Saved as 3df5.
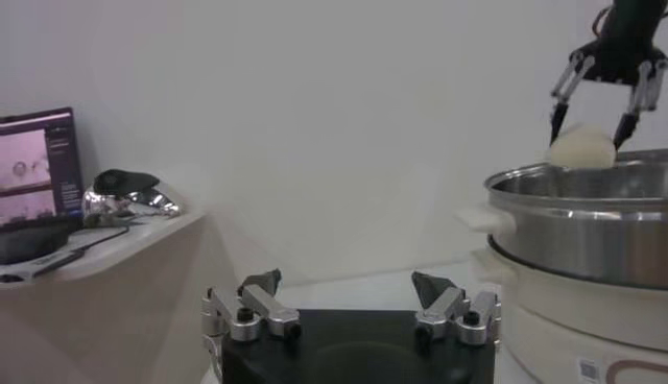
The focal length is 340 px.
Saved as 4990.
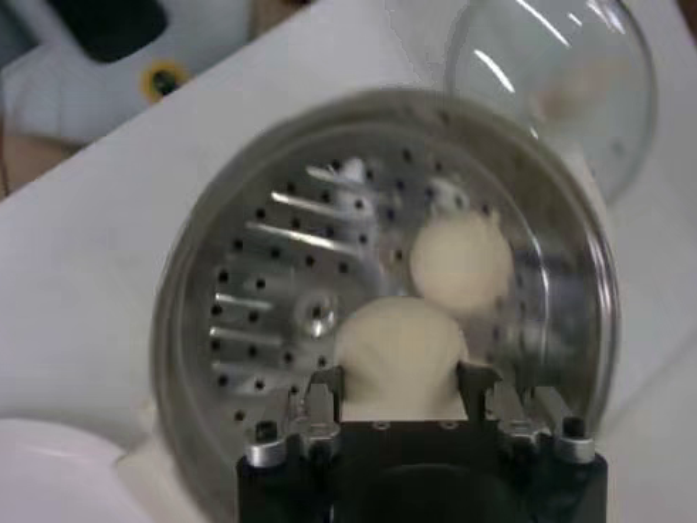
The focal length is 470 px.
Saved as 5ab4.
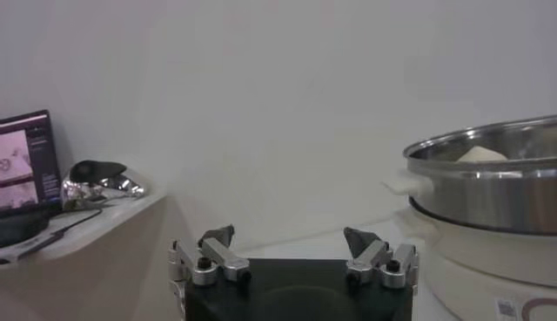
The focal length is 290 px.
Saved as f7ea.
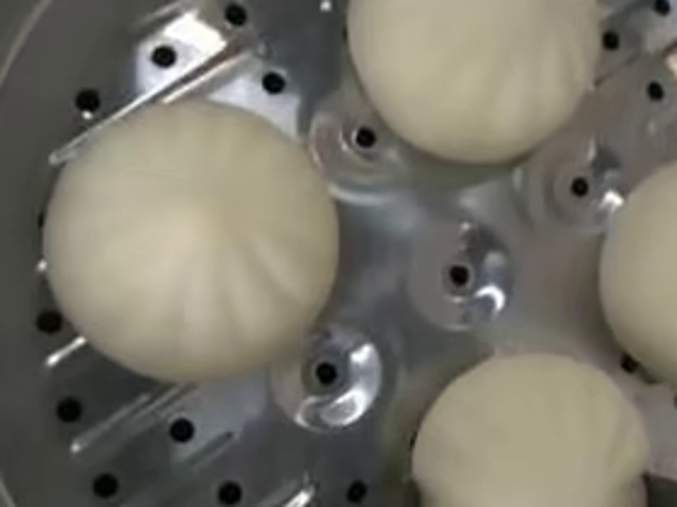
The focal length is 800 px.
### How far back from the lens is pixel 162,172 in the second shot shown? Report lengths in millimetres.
About 450 millimeters.

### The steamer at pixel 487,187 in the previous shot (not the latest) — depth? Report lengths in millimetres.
About 287 millimeters.

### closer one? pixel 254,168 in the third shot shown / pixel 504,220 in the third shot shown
Pixel 504,220 in the third shot shown.

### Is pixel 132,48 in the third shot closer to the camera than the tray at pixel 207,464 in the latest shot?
No.

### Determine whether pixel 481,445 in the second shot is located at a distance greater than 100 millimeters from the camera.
Yes.

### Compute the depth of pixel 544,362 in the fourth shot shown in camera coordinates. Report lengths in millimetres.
About 238 millimeters.

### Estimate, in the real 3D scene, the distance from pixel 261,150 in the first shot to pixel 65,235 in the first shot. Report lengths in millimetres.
About 379 millimeters.

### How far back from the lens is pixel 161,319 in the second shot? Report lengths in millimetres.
About 245 millimeters.

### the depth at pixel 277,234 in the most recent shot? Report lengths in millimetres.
About 208 millimeters.

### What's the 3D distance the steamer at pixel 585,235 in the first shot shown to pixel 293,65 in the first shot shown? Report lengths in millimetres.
About 582 millimeters.

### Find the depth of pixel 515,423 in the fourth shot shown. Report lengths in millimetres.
About 229 millimeters.

